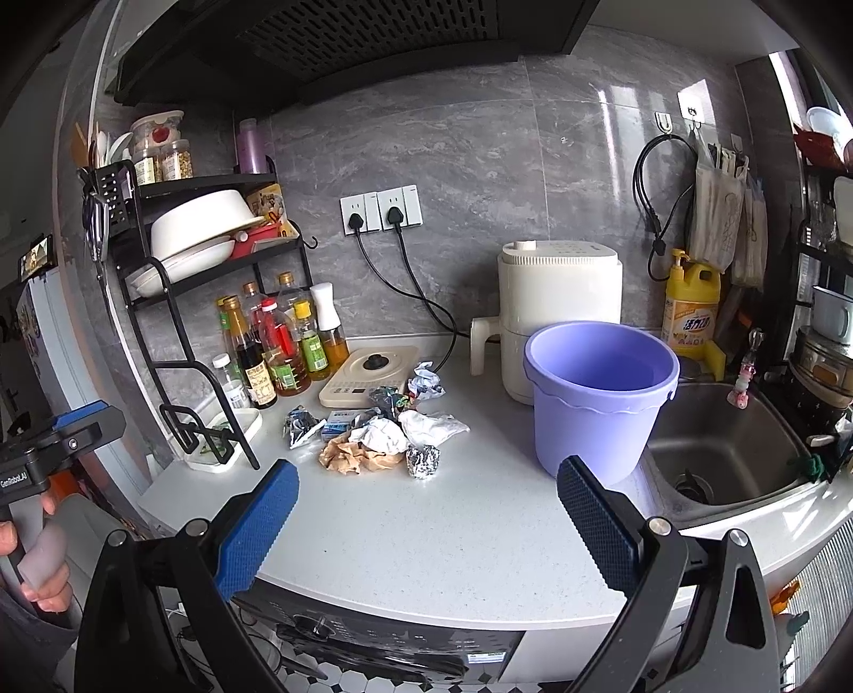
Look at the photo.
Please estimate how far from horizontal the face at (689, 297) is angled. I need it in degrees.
84 deg.
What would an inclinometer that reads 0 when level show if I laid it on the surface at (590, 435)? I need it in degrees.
82 deg.
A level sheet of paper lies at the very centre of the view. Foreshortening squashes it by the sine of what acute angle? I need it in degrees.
24 deg.
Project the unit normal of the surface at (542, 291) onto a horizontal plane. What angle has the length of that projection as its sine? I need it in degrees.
87 deg.
